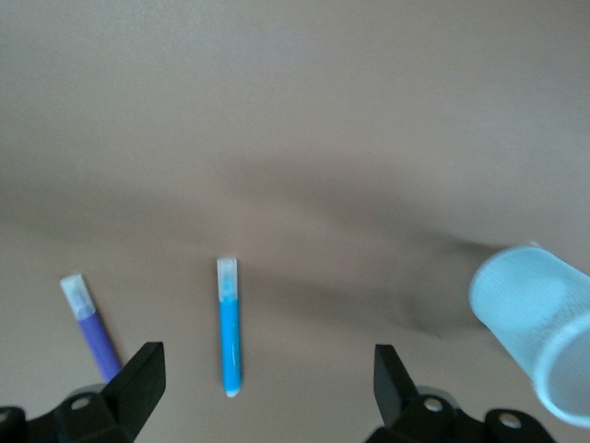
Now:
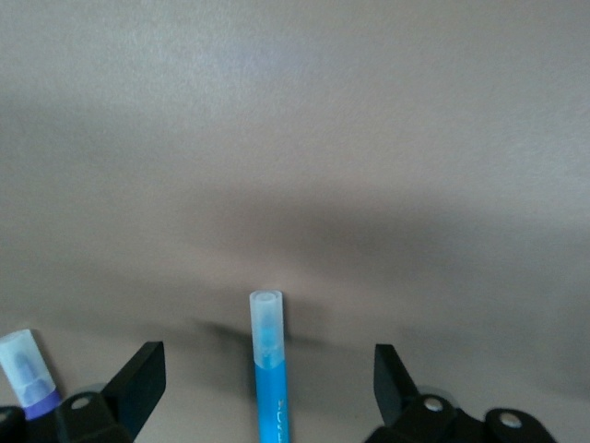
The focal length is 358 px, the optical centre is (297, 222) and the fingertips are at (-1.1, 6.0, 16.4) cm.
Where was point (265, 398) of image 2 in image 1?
[225, 322]
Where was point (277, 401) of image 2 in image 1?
[231, 323]
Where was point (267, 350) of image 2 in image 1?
[226, 292]
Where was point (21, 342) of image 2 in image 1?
[76, 282]
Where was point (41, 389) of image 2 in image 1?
[88, 311]
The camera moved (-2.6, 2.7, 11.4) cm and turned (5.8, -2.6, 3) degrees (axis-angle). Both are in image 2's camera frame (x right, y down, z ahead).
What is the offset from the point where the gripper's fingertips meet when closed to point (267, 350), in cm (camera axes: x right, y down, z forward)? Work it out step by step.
Match in image 1: (226, 292)
Lens distortion: small
With the camera's turn undone = (226, 292) rotated by (-5.8, 2.6, -3) degrees = (246, 333)
Shift in x = 246 - 267 = -21 px
Pixels from centre = 246 - 297 = -51 px
Depth = (focal length * move right - pixels from centre * move ahead) / shift = (358 * (-2.6) - (-51) * 11.4) / (-21) = (-930.8 - (-581.4)) / (-21) = -349.4 / (-21) = 16.6 cm
Right of the camera = (x - centre x) * depth / focal length = (267 - 297) * 16.6 / 358 = -1.4 cm
Down from the camera = (y - centre y) * depth / focal length = (350 - 222) * 16.6 / 358 = 5.9 cm
Offset = (right, down, depth) - fingertips = (-1.4, 5.9, 16.6) - (-1.1, 6.0, 16.4) = (-0.3, -0.1, 0.2) cm
Between the fingers? yes
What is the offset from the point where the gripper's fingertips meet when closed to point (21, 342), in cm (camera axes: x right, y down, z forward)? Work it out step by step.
Match in image 1: (76, 282)
Lens distortion: small
With the camera's turn undone = (76, 282) rotated by (-5.8, 2.6, -3) degrees = (97, 329)
Shift in x = 97 - 21 = 76 px
Pixels from centre = 97 - 297 = -200 px
Depth = (focal length * move right - pixels from centre * move ahead) / shift = (358 * (-2.6) - (-200) * 11.4) / 76 = (-930.8 - (-2280)) / 76 = 1349.2 / 76 = 17.8 cm
Right of the camera ~ -13.9 cm
Down from the camera ~ 6.0 cm
Offset = (right, down, depth) - fingertips = (-13.9, 6.0, 17.8) - (-1.1, 6.0, 16.4) = (-12.8, 0.0, 1.4) cm
Between the fingers? no
